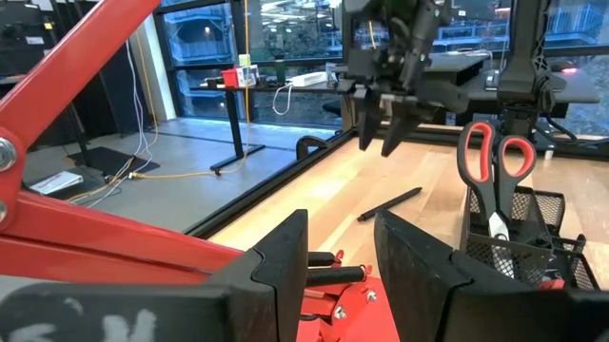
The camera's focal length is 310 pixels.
does point (x=572, y=83) exceed 1300 mm in distance from the camera
Reply YES or NO. Answer: NO
What is the depth value of point (x=195, y=256), in millimeters? Answer: 122
For this image, is the camera closer to point (x=104, y=235) or not, when compared with point (x=266, y=151)? Reply YES or NO. Answer: YES
How far is point (x=572, y=83) away from point (x=104, y=235), in millimeters? Answer: 1220
Tell me how far into the scene point (x=264, y=212) sits, measured from the camera. (in millimeters) Answer: 463
What distance separates point (x=195, y=256) from point (x=296, y=63), in millimeters? Answer: 3415
camera to point (x=296, y=63) distance pls
(in millimeters) Answer: 3310
From where this photo was taken, how far away is point (x=410, y=235), in millimeters? Answer: 82
